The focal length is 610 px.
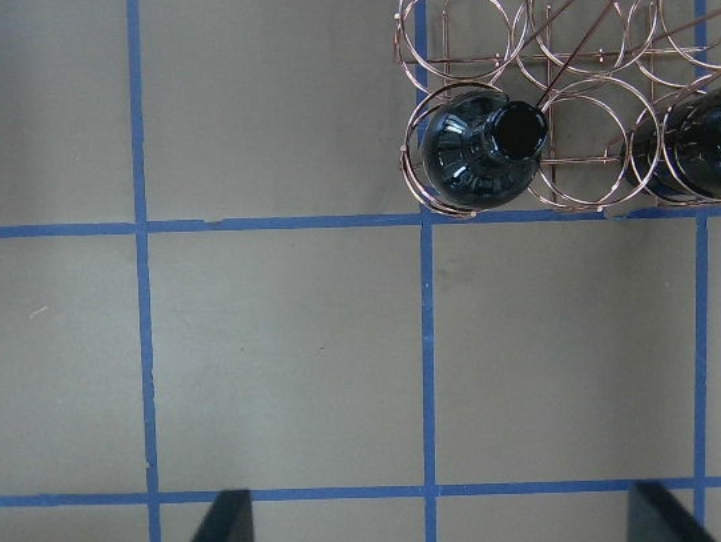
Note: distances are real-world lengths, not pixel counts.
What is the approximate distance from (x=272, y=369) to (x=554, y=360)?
0.806ft

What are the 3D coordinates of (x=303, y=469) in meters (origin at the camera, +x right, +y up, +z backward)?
(-0.050, -0.175, -0.545)

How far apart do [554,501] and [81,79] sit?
1.795 feet

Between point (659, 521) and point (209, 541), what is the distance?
0.092m

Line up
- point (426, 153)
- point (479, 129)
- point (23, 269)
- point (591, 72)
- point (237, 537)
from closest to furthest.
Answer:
point (237, 537) → point (479, 129) → point (426, 153) → point (591, 72) → point (23, 269)

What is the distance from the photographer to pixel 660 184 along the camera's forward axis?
440mm

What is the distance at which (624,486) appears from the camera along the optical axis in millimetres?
532

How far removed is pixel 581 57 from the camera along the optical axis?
1.675 feet

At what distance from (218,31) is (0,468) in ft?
1.398

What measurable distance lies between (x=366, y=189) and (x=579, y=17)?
9.07 inches

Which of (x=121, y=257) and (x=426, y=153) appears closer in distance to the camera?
(x=426, y=153)

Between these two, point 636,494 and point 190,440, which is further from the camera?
point 190,440

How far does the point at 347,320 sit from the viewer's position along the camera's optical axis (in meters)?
0.535

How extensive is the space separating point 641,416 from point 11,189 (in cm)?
58.0

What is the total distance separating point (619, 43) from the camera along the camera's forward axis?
50.7 cm

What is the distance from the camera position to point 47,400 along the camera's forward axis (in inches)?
21.75

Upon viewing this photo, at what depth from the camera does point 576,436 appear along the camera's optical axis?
1.740 feet

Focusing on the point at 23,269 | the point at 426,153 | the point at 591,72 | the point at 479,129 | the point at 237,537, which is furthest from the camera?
the point at 23,269

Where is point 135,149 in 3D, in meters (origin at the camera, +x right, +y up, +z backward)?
(-0.192, 0.103, -0.534)

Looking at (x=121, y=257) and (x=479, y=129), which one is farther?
(x=121, y=257)

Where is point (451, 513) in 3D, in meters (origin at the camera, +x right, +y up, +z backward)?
(0.081, -0.214, -0.541)

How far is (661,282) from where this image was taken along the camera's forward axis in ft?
1.700

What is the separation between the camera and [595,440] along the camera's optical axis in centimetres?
53.0
